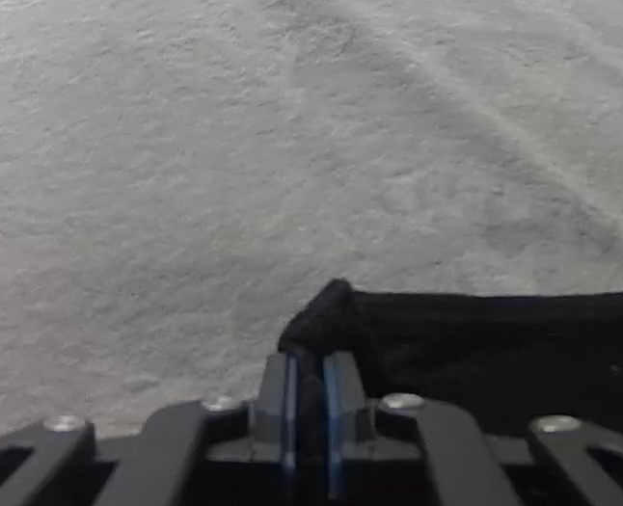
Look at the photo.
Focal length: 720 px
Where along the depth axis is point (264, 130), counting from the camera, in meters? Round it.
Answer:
0.25 meters.
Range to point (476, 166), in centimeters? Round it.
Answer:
25 centimeters.
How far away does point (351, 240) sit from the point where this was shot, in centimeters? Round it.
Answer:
22 centimeters.
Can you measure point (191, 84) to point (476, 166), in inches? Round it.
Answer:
4 inches.
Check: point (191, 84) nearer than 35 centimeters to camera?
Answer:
Yes.
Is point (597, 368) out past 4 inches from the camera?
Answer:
Yes.
